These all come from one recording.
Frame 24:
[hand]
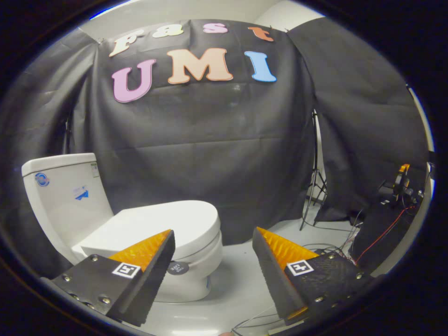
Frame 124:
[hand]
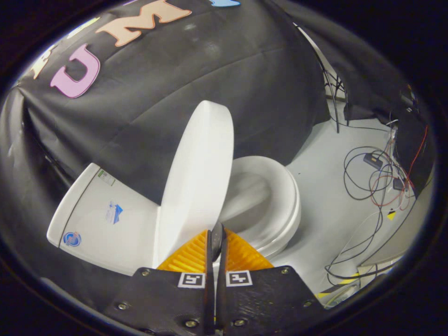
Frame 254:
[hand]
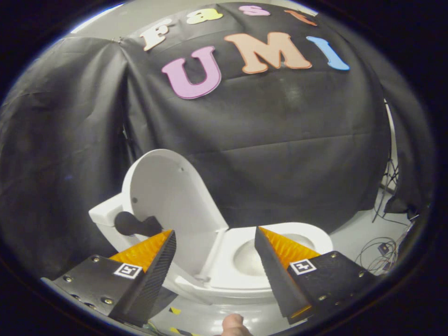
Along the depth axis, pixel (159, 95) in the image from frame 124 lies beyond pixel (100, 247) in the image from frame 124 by 30.4 cm.
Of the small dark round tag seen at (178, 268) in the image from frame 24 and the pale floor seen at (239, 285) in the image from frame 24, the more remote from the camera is the pale floor.
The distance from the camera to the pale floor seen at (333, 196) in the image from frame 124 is 61.7 cm.
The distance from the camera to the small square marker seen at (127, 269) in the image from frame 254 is 5.6 cm.
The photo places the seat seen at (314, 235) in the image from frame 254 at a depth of 38.6 cm.
